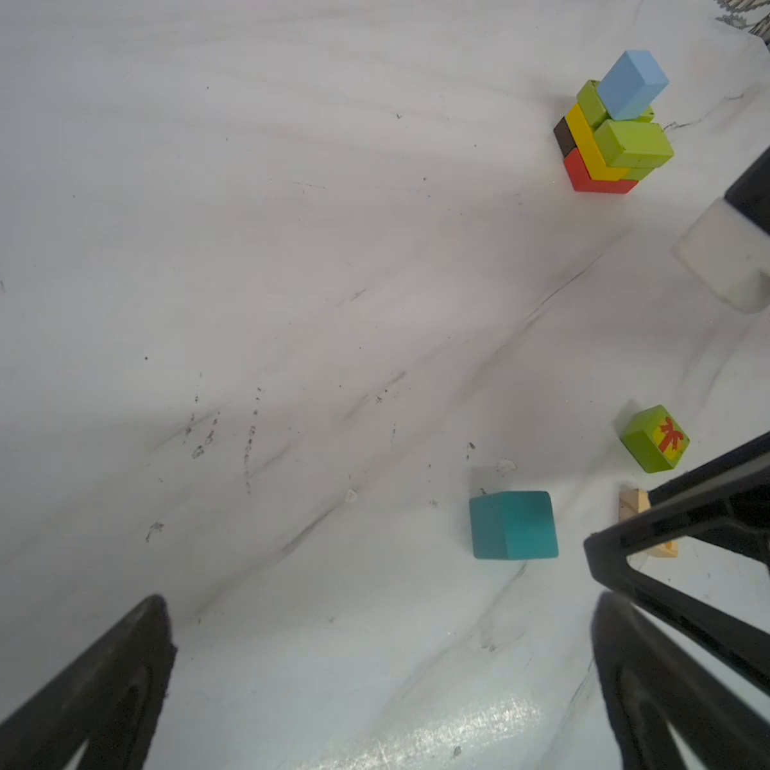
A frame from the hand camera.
Before I go further, how long is the teal cube at (512, 525)? [centimetres] Digits only. 4.1
Which is further off, the teal cube at (512, 525) or the green red-marked cube at (654, 439)? green red-marked cube
